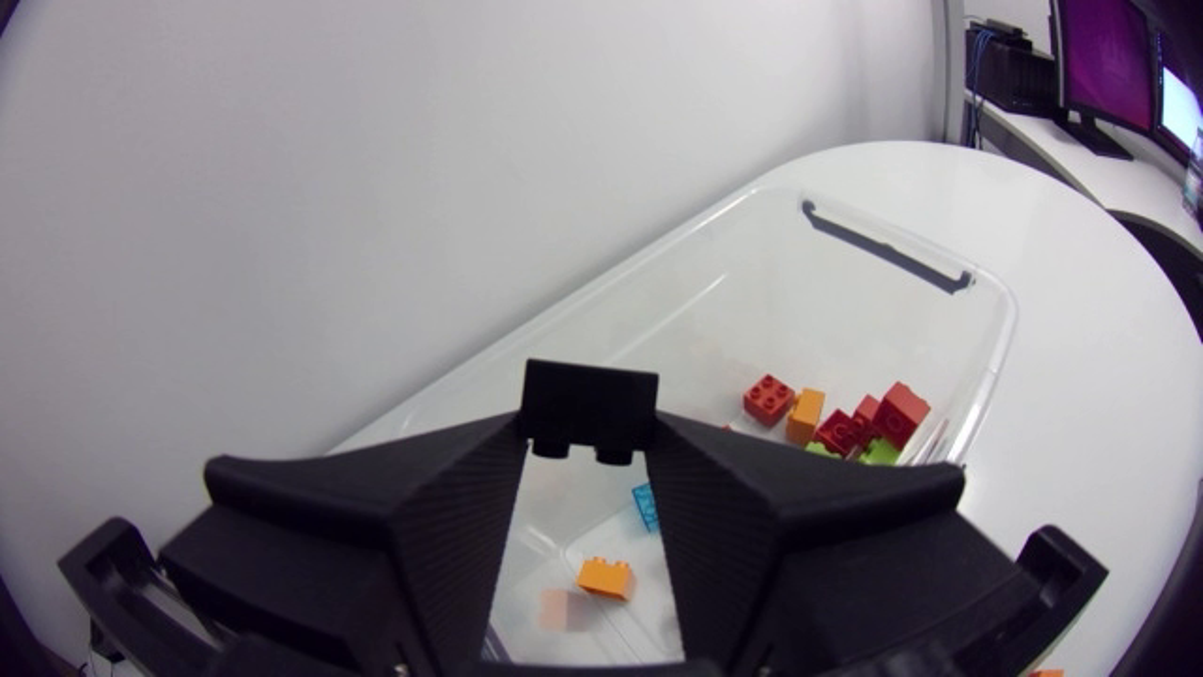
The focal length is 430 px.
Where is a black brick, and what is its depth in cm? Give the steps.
Location: (587, 407)
Opposite edges: (585, 445), (594, 368)
Apparent size = √((594 − 585)² + (445 − 368)²) = 78 px
True size ≈ 1.9 cm
Depth = focal length × true size / apparent size = 430 × 1.9 / 78 = 10.5 cm
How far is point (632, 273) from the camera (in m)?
0.23
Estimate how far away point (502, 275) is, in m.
0.48
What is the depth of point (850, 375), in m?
0.27
